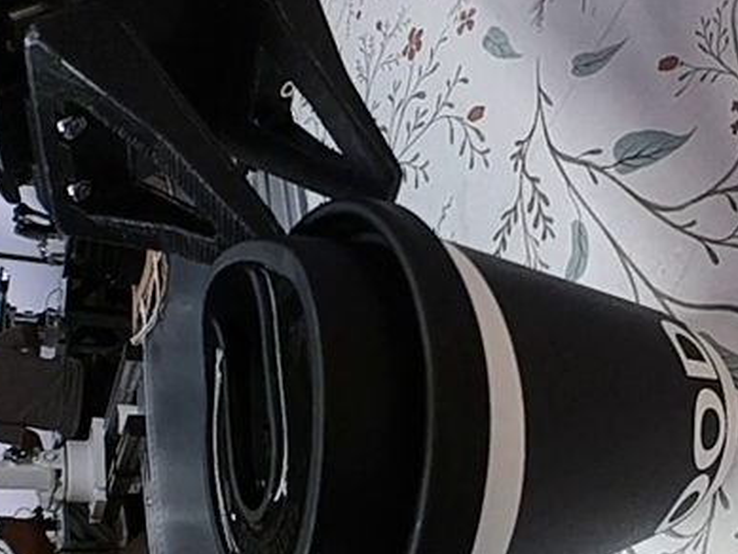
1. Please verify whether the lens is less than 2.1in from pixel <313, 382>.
no
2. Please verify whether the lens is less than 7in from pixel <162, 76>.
yes
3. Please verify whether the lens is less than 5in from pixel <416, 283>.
yes
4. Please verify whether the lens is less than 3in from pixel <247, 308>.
no
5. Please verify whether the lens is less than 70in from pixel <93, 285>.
no
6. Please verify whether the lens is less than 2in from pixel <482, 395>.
no
